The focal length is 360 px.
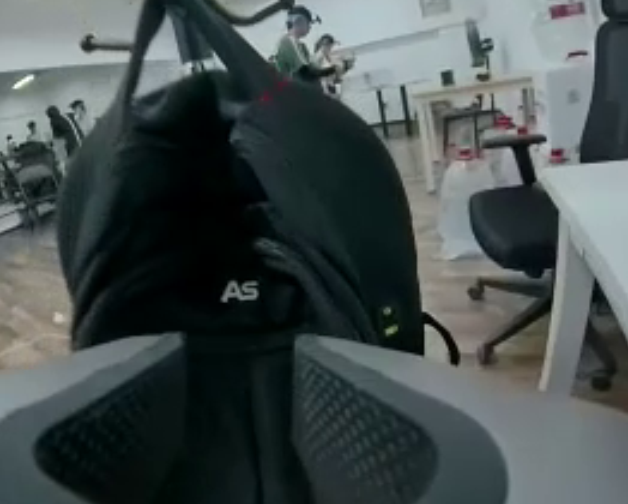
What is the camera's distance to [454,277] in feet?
5.804

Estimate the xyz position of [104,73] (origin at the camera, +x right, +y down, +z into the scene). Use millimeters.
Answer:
(-3091, -2590, 4324)

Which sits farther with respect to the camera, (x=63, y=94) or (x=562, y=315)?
(x=63, y=94)

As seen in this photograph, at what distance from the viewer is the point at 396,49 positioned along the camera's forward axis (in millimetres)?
4558

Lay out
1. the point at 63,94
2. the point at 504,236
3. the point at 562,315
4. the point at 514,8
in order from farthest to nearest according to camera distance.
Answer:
the point at 63,94 > the point at 514,8 > the point at 504,236 > the point at 562,315

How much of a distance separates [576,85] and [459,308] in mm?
1099

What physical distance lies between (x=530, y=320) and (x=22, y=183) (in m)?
5.142

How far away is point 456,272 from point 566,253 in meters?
1.301

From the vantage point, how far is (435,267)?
6.167 feet

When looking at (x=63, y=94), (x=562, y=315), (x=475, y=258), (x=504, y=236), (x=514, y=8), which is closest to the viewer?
(x=562, y=315)

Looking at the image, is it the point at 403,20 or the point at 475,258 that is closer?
the point at 475,258

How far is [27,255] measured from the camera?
116.81 inches

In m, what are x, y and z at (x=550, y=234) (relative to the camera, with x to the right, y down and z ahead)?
(0.671, -0.027, 0.977)

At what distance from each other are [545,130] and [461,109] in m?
2.061

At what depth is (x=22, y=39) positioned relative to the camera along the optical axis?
122.31 inches

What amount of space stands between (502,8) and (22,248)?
5.675 m

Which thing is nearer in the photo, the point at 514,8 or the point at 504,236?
the point at 504,236

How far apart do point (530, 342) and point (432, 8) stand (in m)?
4.678

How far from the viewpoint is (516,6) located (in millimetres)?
2504

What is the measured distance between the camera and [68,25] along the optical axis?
3.495 meters

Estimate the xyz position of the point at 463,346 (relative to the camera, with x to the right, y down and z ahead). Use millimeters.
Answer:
(554, 358, 1352)

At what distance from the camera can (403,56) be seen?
180.27 inches

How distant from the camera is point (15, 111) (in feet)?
12.154
